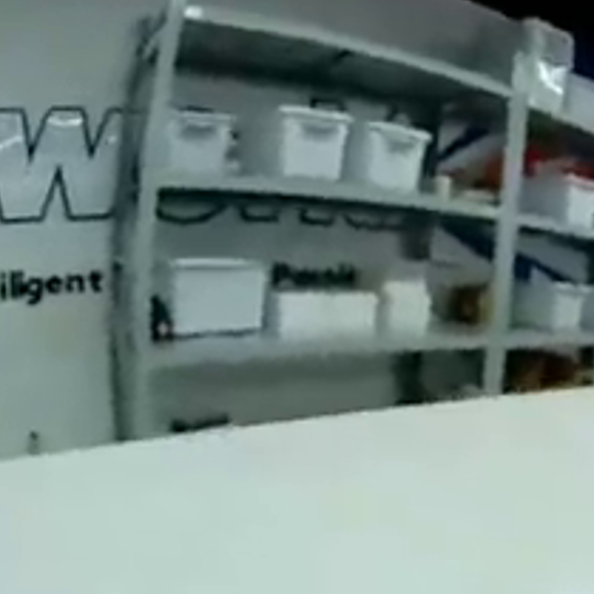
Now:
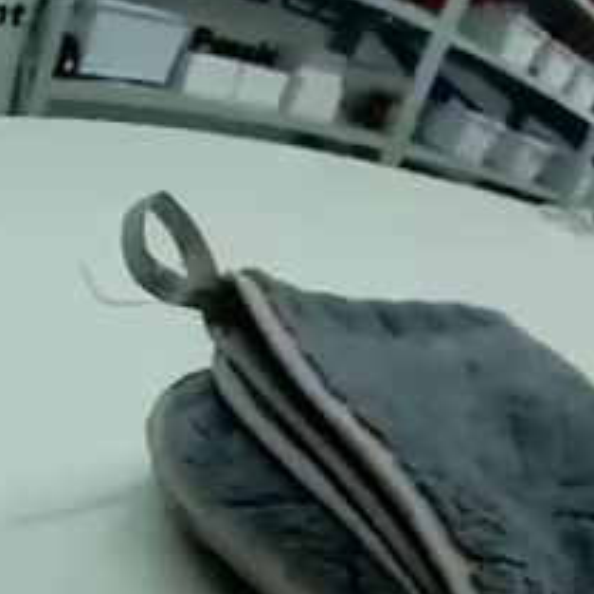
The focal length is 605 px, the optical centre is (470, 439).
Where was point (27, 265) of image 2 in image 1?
out of view
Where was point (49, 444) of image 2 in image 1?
out of view
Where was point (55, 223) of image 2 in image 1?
out of view
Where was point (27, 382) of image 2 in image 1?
out of view
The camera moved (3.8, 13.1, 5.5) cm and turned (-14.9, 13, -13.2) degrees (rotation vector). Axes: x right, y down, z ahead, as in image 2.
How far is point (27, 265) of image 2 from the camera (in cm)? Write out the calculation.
Match in image 1: out of view, so can't triangulate
Depth by eye ≈ 24.8 cm
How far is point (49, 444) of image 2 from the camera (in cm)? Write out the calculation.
Match in image 1: out of view, so can't triangulate
Depth by eye ≈ 16.2 cm
